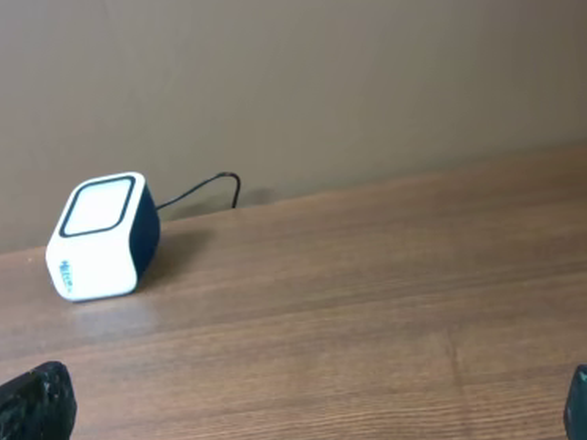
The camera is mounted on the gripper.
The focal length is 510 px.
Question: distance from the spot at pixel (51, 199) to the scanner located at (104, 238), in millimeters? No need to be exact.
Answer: 207 millimetres

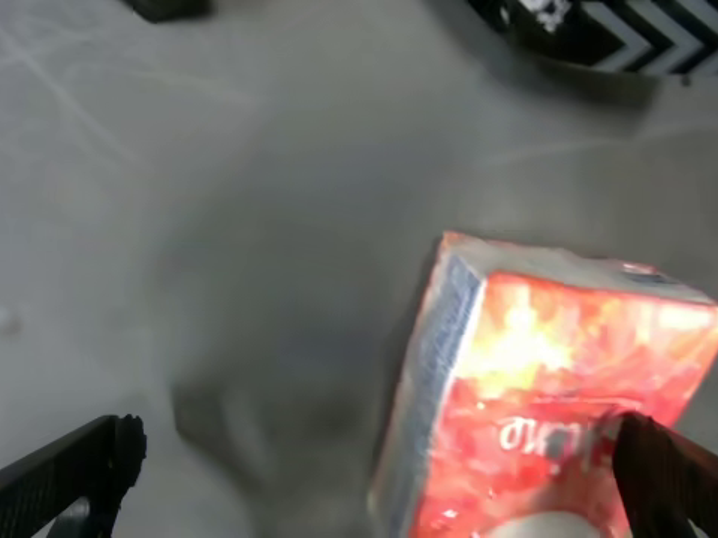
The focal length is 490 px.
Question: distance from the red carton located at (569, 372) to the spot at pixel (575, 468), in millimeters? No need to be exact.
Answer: 22 millimetres

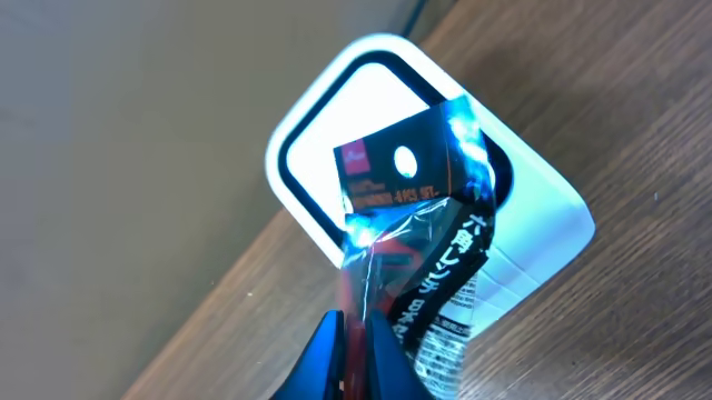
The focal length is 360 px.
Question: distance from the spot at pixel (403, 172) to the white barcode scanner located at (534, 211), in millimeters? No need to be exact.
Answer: 58 millimetres

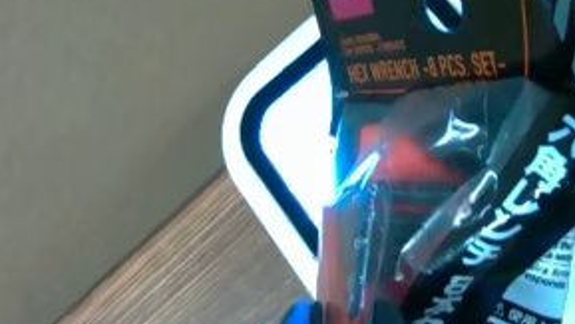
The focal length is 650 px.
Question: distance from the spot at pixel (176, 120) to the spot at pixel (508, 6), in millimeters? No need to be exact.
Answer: 207 millimetres

